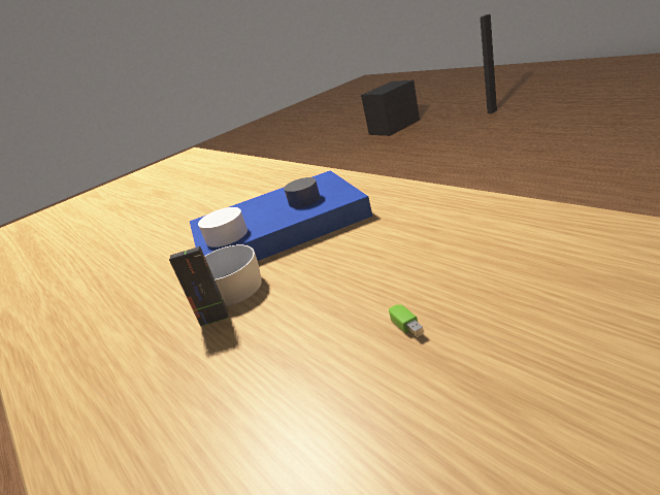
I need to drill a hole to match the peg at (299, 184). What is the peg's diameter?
around 43 millimeters
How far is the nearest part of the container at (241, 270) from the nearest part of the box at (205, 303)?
around 10 millimeters
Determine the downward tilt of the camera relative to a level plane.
around 28 deg
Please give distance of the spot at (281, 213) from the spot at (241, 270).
around 138 millimeters
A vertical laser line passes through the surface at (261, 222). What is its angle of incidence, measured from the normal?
around 0 deg
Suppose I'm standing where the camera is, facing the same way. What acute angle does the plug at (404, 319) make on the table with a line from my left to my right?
around 65 deg
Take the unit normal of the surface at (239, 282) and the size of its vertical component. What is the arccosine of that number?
around 88 deg
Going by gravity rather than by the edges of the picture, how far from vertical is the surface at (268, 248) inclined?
around 0 deg
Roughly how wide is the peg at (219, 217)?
around 53 millimeters
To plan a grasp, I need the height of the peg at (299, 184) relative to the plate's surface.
around 24 millimeters
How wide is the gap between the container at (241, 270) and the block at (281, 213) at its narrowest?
around 7 millimeters
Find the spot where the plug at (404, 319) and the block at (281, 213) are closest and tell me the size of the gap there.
around 193 millimeters
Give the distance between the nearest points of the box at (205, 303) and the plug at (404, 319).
around 164 millimeters
